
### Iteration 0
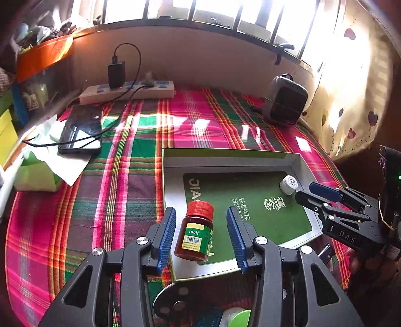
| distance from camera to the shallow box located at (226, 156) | 213 mm |
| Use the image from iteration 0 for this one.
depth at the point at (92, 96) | 280 mm |

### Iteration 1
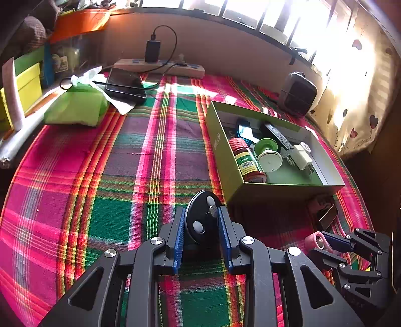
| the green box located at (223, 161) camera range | 159 mm |
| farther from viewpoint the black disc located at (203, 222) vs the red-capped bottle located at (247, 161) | the red-capped bottle |

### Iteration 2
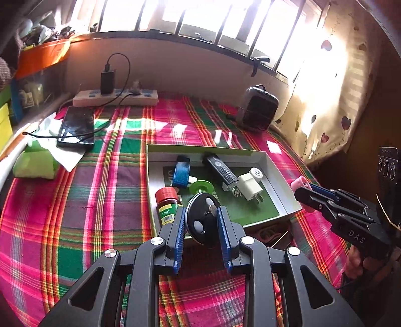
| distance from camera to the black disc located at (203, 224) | 113 mm |
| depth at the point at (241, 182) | 249 mm |
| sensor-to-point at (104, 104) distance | 326 mm |
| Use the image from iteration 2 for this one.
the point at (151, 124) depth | 323 mm |
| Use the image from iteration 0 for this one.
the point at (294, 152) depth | 315 mm |
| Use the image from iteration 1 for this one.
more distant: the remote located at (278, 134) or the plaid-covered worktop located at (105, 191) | the remote |
